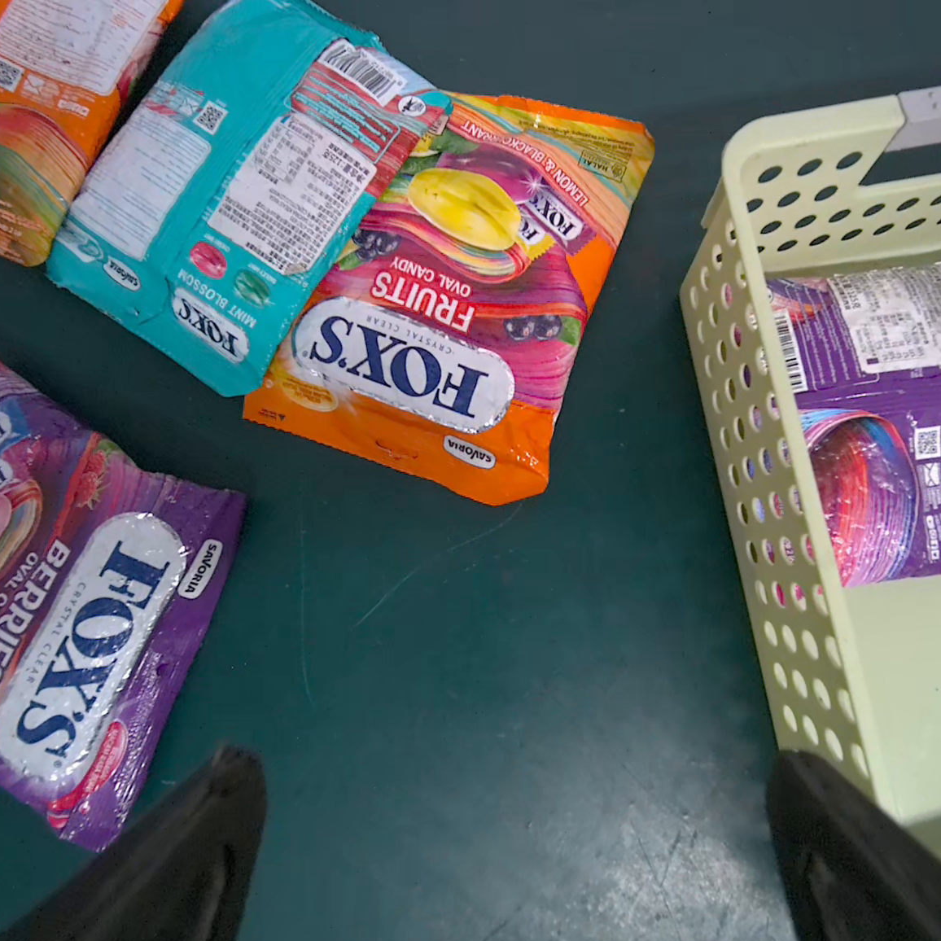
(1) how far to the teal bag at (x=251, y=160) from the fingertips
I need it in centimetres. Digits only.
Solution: 25.0
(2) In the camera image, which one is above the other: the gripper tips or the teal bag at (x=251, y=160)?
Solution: the teal bag at (x=251, y=160)
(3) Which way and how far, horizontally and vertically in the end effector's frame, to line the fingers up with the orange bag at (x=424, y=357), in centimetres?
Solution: left: 3.8, up: 2.5
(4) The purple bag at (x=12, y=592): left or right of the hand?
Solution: left
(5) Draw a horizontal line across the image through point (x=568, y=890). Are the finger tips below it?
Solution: no
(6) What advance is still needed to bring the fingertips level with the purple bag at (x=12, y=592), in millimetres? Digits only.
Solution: 101
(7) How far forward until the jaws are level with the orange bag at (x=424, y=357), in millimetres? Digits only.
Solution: 162
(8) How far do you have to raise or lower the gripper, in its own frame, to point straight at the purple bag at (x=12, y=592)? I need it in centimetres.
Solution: down: 4.2
